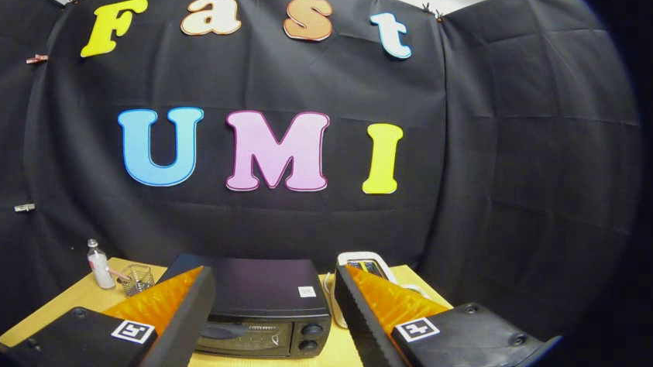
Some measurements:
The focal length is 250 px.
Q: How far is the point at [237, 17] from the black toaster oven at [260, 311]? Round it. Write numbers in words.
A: Forty-three inches
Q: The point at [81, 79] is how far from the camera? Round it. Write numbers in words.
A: Twenty-two inches
